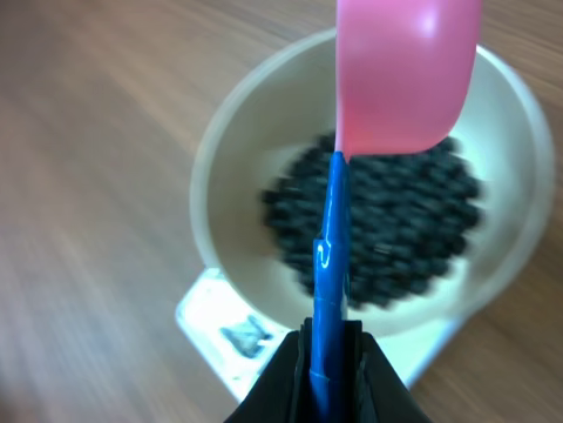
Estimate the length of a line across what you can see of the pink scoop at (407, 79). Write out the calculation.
True size ≈ 3.7 cm
Endpoints: (337, 79), (469, 80)
Apparent size = sqrt((469 - 337)^2 + (80 - 79)^2) = 132 px
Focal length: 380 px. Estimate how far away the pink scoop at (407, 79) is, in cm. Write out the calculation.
Depth = focal length * true size / apparent size = 380 * 3.7 / 132 = 10.7 cm
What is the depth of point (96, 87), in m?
0.430
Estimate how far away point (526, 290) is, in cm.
23.2
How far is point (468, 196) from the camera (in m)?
0.217
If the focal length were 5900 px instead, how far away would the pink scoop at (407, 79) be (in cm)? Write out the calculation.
Depth = focal length * true size / apparent size = 5900 * 3.7 / 132 = 165.4 cm
